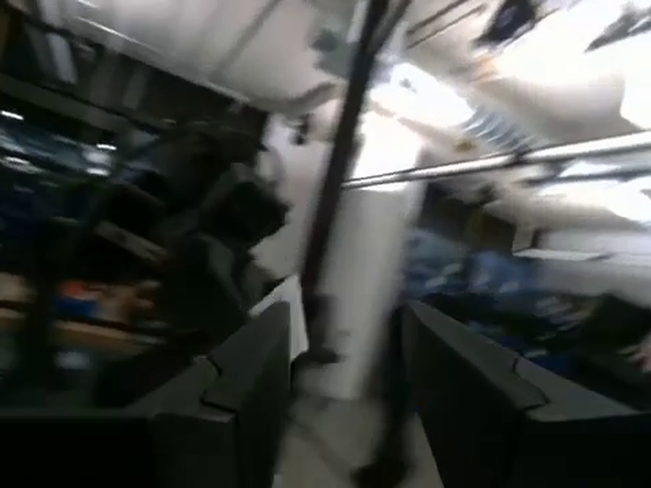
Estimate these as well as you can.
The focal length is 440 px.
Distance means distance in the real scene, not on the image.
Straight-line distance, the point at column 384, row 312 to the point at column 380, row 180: 1.41 m.
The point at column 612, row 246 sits 4.68 m from the camera.
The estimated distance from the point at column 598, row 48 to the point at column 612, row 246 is 3.21 m.
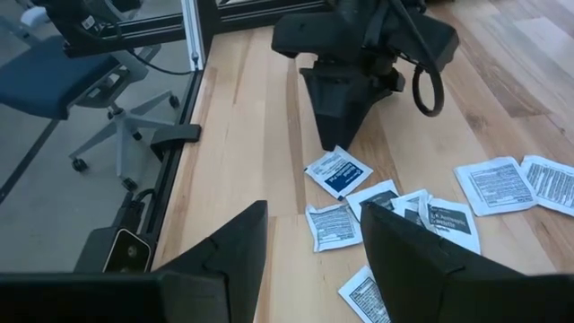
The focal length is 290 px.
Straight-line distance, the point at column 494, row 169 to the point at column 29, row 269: 1.70 m.
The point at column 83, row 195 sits 1.48 m from the camera.
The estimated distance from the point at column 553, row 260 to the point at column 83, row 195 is 1.78 m.
